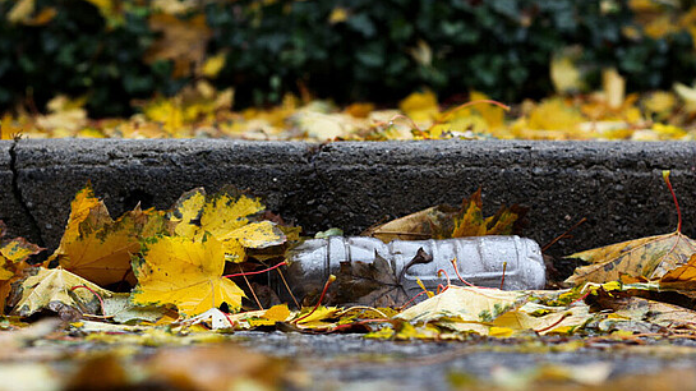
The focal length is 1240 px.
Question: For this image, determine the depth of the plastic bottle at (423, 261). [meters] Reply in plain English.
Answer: Somewhere near 1.003 m.

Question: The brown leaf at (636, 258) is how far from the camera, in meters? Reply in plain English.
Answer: The brown leaf at (636, 258) sits about 1.046 m away.

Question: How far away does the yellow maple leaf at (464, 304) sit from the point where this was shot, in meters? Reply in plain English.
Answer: 0.905 m.

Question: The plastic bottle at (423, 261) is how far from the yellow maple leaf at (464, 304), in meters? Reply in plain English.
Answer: ~0.106 m

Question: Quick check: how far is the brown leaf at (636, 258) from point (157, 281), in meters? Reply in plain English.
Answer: The distance is about 0.399 m.

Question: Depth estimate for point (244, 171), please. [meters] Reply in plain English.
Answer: Estimated at 1.099 m.

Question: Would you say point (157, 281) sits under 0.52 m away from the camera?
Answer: no

